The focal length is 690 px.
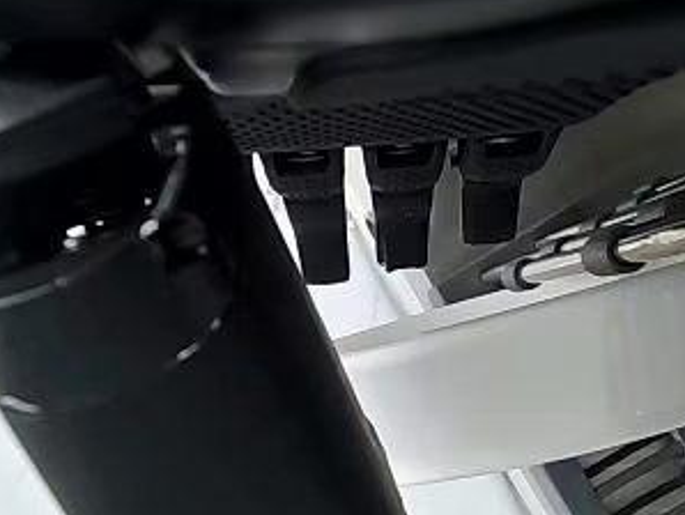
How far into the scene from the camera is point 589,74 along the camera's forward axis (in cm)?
6.4

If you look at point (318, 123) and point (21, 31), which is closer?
point (21, 31)

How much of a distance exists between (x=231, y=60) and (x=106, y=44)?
10mm

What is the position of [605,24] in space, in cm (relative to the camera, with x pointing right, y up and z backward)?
(2.1, 1.8, -5.8)

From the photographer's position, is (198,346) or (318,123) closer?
(198,346)

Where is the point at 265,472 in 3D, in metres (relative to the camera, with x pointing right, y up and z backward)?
(-0.008, -0.022, -0.068)

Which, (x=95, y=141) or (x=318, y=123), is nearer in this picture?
(x=95, y=141)

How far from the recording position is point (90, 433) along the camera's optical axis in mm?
63

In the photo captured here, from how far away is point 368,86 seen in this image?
64mm

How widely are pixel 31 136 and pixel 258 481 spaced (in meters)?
0.039

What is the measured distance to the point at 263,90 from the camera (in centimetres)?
6.5

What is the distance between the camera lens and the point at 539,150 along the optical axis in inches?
5.31

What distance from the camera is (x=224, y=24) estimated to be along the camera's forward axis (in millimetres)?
55

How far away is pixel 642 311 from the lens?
0.142 meters

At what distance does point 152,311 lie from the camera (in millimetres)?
60

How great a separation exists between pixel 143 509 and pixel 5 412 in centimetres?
1.7

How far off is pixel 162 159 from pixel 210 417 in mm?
24

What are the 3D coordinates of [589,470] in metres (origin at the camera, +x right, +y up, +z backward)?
(0.123, -0.107, -0.344)

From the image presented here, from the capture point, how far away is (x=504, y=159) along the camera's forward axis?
0.446 ft

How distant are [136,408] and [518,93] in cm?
5.0

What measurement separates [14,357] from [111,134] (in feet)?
0.070
